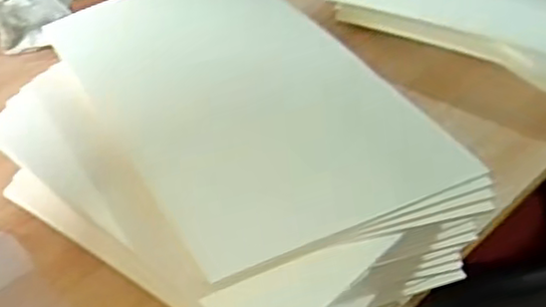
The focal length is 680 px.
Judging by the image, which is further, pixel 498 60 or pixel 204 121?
pixel 498 60

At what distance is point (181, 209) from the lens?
2.567 feet

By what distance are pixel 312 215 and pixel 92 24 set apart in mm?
315

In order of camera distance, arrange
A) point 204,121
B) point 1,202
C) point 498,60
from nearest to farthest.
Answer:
point 1,202, point 204,121, point 498,60

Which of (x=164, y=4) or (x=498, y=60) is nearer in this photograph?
(x=164, y=4)

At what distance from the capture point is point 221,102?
0.757m

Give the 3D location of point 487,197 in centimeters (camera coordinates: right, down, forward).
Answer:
(16.5, 3.7, 59.3)

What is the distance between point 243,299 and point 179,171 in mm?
292

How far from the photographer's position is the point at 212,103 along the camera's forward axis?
75.8cm

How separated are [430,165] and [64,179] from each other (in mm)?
331

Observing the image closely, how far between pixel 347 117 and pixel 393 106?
0.051 metres

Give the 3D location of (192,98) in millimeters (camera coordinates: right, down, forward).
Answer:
(-89, -61, 761)

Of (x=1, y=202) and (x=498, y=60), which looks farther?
(x=498, y=60)

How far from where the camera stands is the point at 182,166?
77.8cm

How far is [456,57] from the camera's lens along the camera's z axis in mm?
928

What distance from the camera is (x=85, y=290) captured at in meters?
0.630

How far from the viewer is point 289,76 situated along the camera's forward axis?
0.735 metres

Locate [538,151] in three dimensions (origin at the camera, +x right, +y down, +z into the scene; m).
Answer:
(0.272, 0.001, 0.808)

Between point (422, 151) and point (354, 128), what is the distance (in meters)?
0.074

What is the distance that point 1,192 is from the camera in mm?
699

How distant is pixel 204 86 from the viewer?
75.6cm

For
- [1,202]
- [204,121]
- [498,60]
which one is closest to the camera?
[1,202]

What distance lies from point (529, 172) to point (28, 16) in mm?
642
